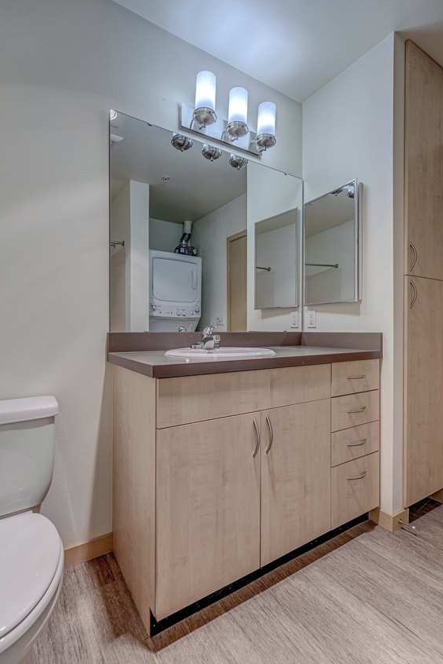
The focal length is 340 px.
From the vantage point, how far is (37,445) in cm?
119

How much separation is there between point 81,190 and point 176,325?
729 mm

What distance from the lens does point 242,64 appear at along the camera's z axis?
1.88m

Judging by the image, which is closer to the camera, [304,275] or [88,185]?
[88,185]

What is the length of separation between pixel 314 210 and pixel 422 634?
80.1 inches

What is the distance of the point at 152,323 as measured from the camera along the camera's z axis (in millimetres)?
1632

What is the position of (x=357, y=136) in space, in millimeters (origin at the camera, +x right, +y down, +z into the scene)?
(746, -1076, 1900)

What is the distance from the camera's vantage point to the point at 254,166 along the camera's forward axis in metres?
1.99

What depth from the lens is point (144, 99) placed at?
161 cm

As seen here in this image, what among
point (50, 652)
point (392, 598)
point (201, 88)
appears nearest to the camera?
point (50, 652)

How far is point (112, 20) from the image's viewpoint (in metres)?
1.52

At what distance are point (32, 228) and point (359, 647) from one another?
6.13 ft

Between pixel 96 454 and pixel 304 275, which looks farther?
pixel 304 275

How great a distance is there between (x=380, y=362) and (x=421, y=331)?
300mm

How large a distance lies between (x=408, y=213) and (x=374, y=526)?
5.25 ft

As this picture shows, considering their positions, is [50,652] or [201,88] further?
[201,88]

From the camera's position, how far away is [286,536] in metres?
1.36

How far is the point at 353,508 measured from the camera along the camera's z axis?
1616 millimetres

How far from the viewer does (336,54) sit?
6.10 ft

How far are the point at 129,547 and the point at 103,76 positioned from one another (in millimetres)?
1955

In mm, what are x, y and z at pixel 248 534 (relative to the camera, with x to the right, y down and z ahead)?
(98, 743, 1239)

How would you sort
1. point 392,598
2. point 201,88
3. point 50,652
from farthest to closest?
point 201,88
point 392,598
point 50,652

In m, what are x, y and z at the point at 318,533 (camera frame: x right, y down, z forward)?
(0.42, 0.88, 1.48)
